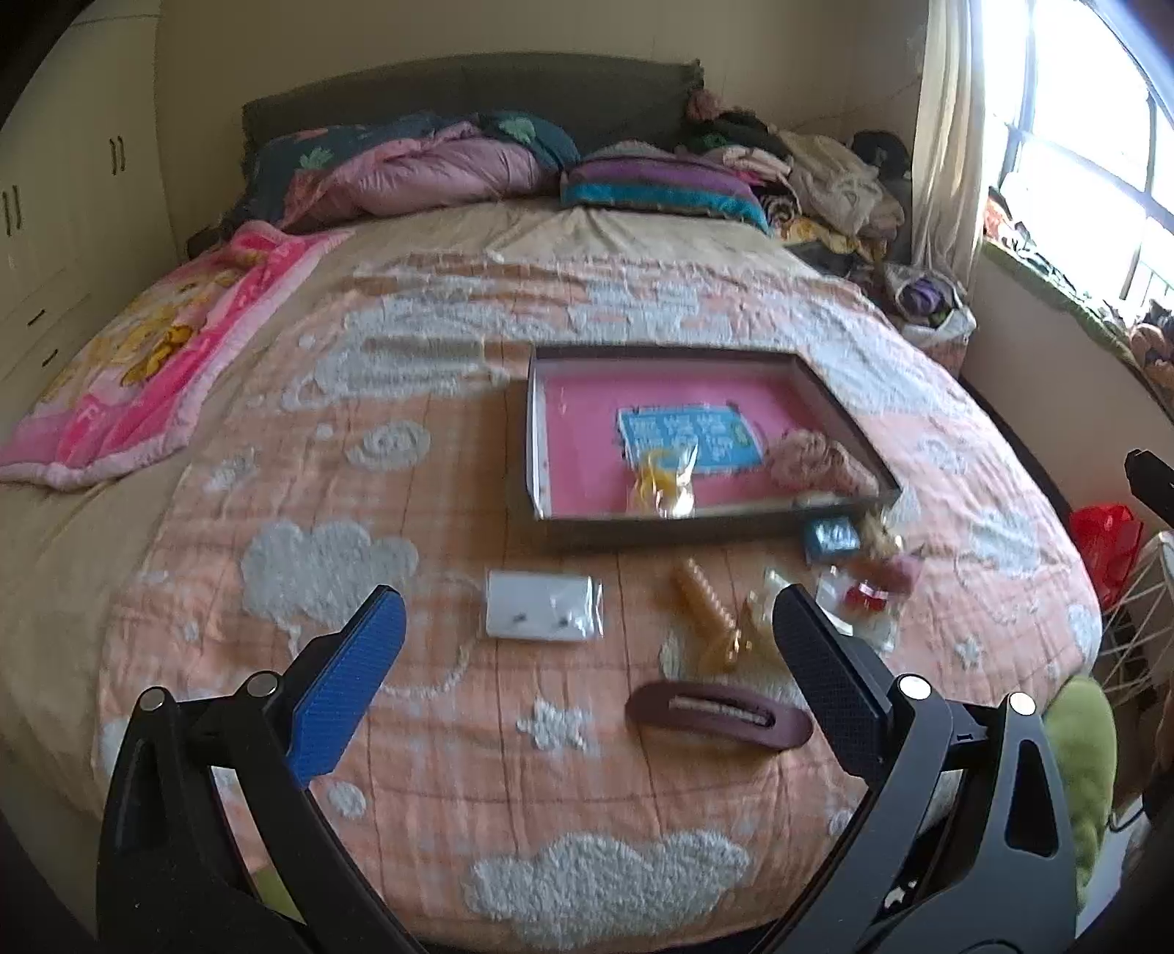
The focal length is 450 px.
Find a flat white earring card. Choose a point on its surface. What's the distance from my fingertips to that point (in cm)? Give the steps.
Where the fingertips would meet: at (585, 586), depth ≈ 13.1 cm
Flat white earring card: at (544, 605), depth ≈ 26.2 cm
Forward = object depth − fingertip depth = 26.2 − 13.1 = 13.1 cm
Right of the fingertips ≈ -2.4 cm
Down from the fingertips ≈ 4.7 cm
Straight-line distance = √(forward² + right² + down²) = √(13.1² + (-2.4)² + 4.7²) = 14.1 cm
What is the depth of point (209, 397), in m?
0.428
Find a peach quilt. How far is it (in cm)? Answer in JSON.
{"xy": [454, 454], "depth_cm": 36.8}
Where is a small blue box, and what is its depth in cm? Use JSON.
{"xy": [830, 534], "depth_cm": 29.8}
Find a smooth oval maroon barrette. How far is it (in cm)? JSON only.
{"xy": [719, 712], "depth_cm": 21.8}
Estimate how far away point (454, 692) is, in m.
0.228
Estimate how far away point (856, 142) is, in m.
1.417
